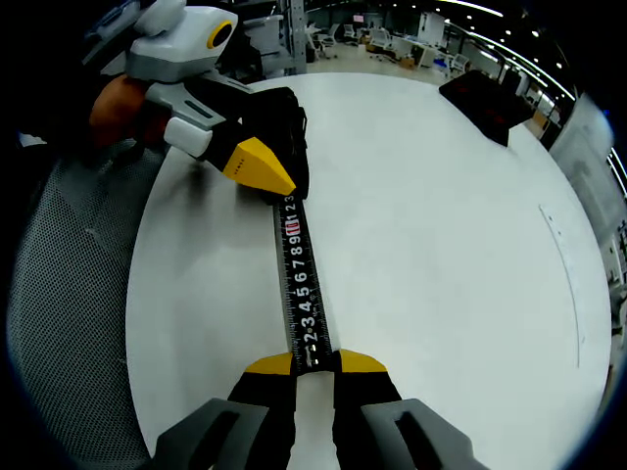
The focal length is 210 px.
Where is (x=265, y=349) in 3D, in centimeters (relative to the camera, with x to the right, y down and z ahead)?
(-3.4, 6.8, 12.6)

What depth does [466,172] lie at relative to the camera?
7.86 inches

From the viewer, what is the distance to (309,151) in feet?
0.67

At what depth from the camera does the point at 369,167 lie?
0.19m

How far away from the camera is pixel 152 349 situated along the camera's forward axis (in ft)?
0.39

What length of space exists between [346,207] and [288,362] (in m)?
0.13

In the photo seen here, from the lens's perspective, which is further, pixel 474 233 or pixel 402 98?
pixel 402 98

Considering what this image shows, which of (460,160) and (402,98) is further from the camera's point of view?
(402,98)

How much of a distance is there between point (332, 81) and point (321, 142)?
0.24m

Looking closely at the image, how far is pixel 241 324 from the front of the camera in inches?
5.22

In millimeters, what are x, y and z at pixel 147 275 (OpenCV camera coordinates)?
(-157, 26, 147)

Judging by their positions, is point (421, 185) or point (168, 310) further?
point (421, 185)

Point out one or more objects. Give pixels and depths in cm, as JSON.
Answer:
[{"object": "case", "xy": [280, 127], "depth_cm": 14.4}]

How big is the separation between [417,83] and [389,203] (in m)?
0.43

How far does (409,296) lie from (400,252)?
36 millimetres

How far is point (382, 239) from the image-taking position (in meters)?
0.16

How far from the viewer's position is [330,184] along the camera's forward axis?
0.18 meters

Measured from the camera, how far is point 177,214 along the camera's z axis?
0.17m
